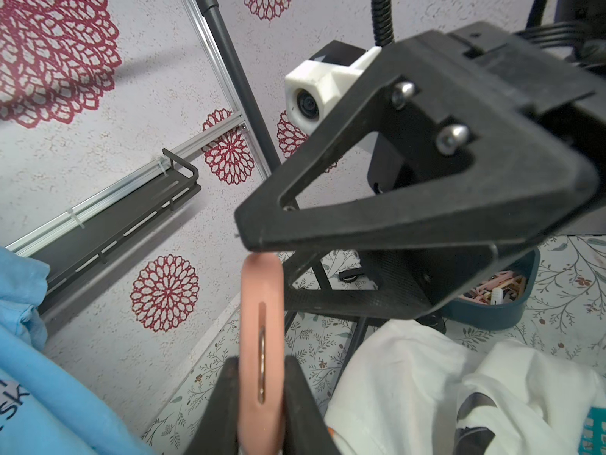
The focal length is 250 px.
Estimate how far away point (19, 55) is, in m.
0.42
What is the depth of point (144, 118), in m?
0.58
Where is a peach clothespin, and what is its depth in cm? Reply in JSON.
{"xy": [261, 422], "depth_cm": 6.3}
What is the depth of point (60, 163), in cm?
45.5
